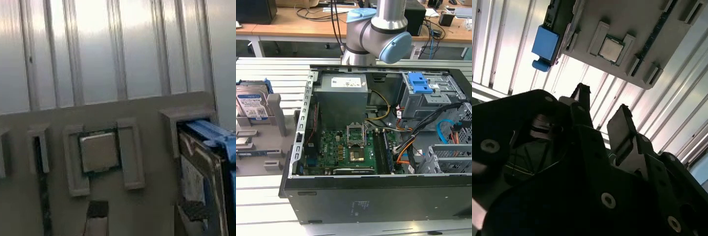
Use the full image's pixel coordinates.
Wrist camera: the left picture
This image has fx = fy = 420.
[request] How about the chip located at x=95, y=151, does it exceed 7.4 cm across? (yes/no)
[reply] no
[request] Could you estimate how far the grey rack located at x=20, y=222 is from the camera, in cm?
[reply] It's 36.2 cm away.
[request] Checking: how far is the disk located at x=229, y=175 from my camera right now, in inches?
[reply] Looks like 8.7 in.
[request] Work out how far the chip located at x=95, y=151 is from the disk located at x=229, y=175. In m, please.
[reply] About 0.157 m.
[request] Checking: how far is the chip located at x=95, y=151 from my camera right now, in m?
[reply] It's about 0.357 m away.
